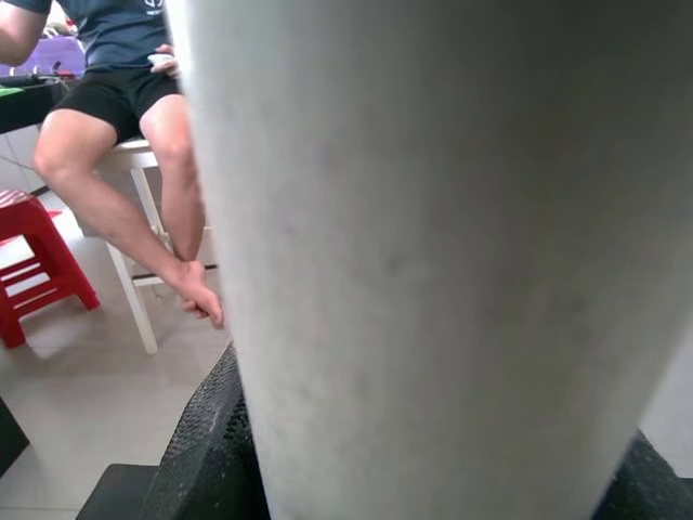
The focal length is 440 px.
So how far away from us is the person at x=120, y=120 in this picture (inches)? Answer in JSON.
Answer: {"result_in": 41.6}
how far is it the person at x=120, y=120 to the leg at x=119, y=225
Answer in inches. Answer in JSON.
Answer: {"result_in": 10.1}
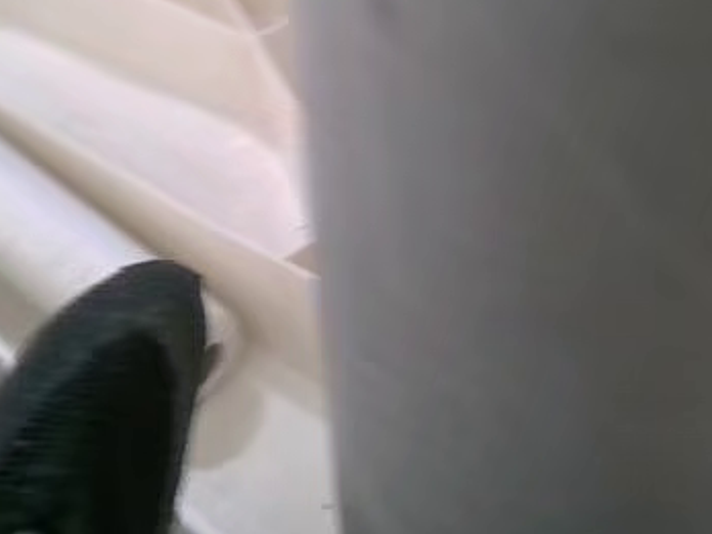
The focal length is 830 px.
So how far away from us is the spot at pixel x=150, y=336 in this picture (inches)? Answer in JSON.
Answer: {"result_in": 3.1}
how far is it the spot at pixel x=150, y=336 to the upright leg at x=580, y=221
Answer in inches. Answer in JSON.
Answer: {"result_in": 1.7}
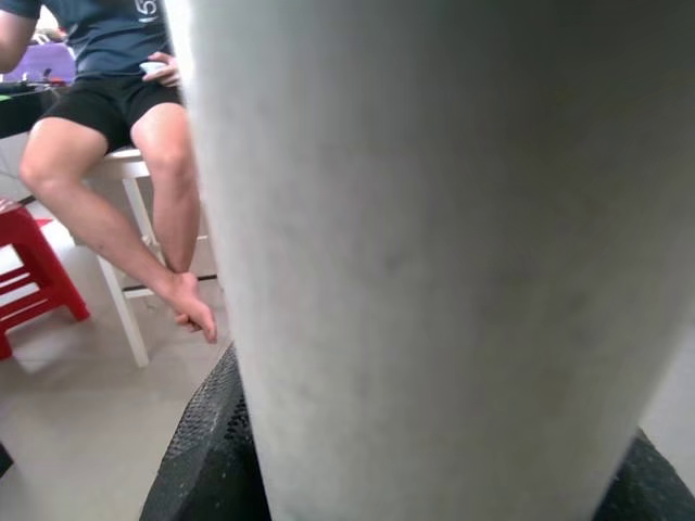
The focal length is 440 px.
So how far away from us is the leg at x=436, y=262 in this picture (inches)? Answer in JSON.
Answer: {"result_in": 1.9}
how far is it the leg at x=436, y=262 to the spot at pixel x=283, y=395
Answer in inches. Answer in JSON.
Answer: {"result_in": 1.2}
